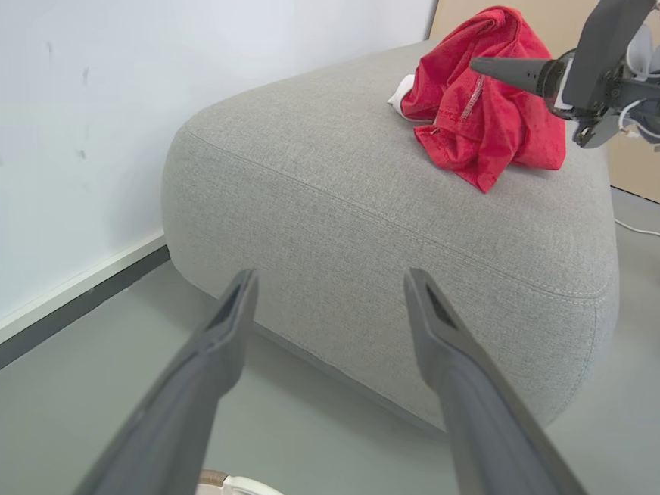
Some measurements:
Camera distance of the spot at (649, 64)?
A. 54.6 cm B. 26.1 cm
B. 26.1 cm

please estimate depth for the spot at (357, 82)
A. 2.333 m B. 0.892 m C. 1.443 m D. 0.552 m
D. 0.552 m

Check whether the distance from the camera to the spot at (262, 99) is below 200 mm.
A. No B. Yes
A. No

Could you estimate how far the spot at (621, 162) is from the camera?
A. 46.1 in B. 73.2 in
A. 46.1 in

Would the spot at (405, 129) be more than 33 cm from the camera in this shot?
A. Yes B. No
A. Yes

